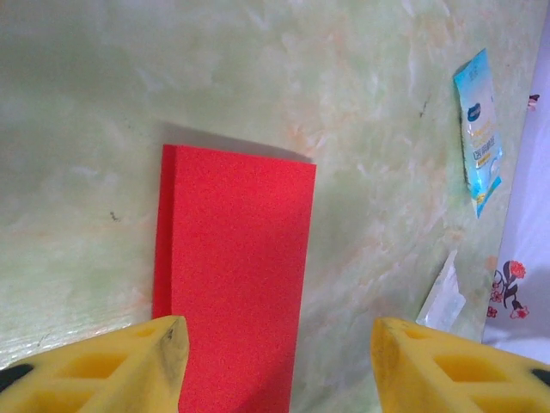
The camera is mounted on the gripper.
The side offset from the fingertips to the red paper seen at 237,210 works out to 2.1 centimeters left.
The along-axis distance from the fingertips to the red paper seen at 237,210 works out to 7.5 centimeters.
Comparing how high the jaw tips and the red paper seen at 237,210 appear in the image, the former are lower.
